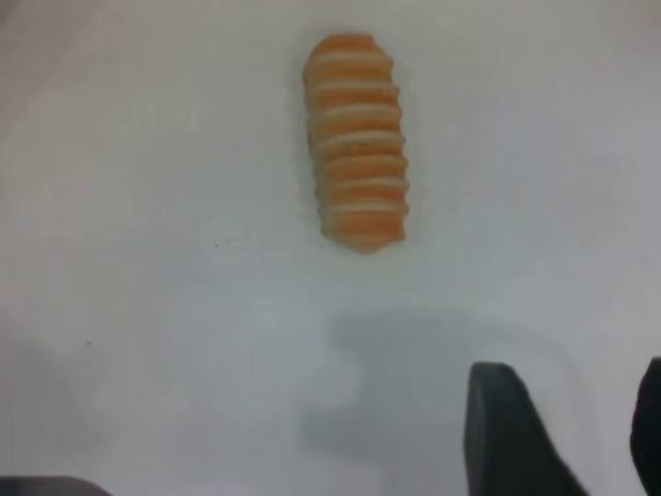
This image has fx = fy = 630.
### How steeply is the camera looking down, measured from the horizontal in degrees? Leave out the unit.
81

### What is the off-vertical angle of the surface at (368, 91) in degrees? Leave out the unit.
77

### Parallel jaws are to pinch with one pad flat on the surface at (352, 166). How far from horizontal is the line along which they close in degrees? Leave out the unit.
81

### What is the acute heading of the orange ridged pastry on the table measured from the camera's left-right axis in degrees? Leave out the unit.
84

